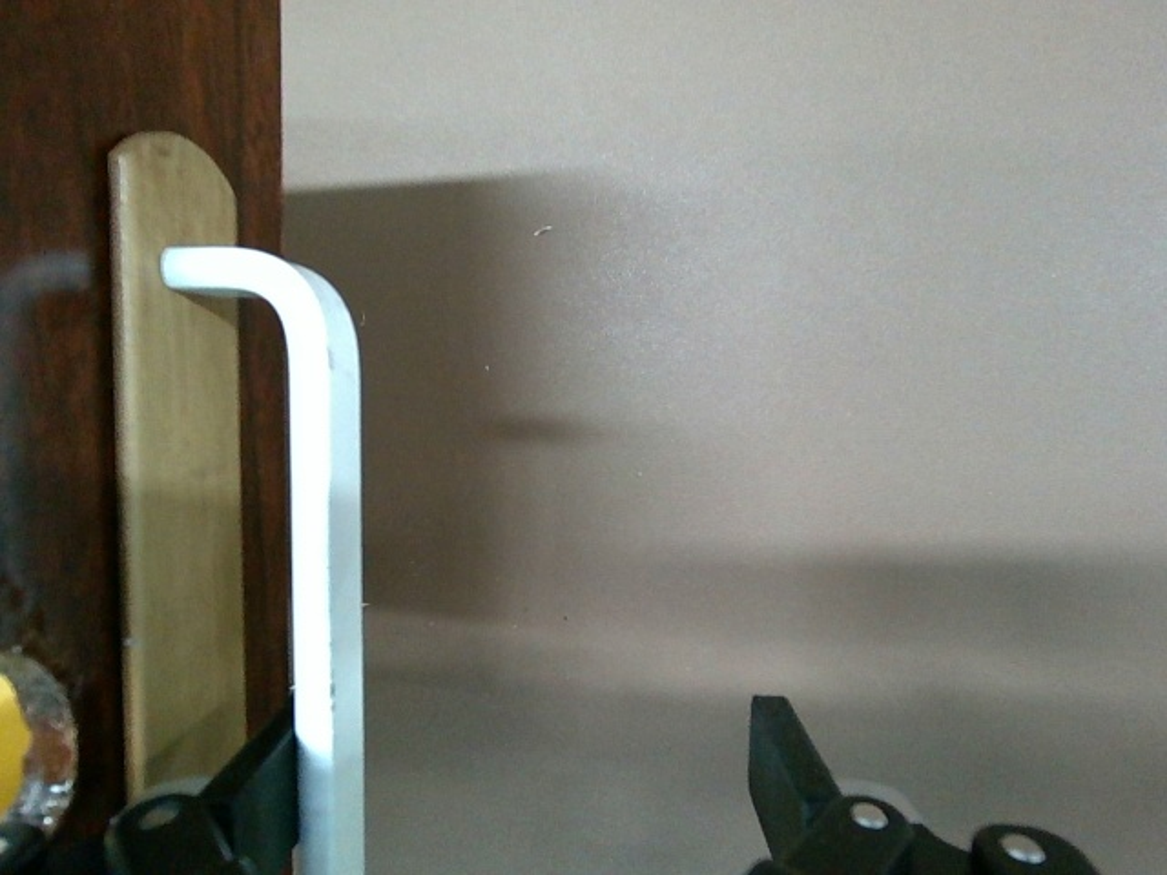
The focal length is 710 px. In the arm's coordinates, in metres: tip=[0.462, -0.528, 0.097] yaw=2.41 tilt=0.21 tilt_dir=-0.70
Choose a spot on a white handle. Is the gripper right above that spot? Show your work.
White handle: at (330, 549)
Spot straight below the gripper: (619, 583)
Offset right in the picture ≈ -0.023 m
Offset up in the picture ≈ 0.049 m
Picture right, in the arm's axes = (cos(yaw), sin(yaw)) = (cos(2.41), sin(2.41)) = (-0.744, 0.668)
Picture up, in the arm's axes = (-sin(yaw), cos(yaw)) = (-0.668, -0.744)
Move = offset right * picture right + offset up * picture up = -0.023 * (-0.744, 0.668) + 0.049 * (-0.668, -0.744) = (-0.016, -0.052) m
Goal = tip + move = (0.462, -0.528) + (-0.016, -0.052) = (0.446, -0.580) m
Length of the move = sqrt((-0.016)^2 + (-0.052)^2) = 0.054 m
Lined up (within 0.02 m)? 0.054 >= 0.02, so no
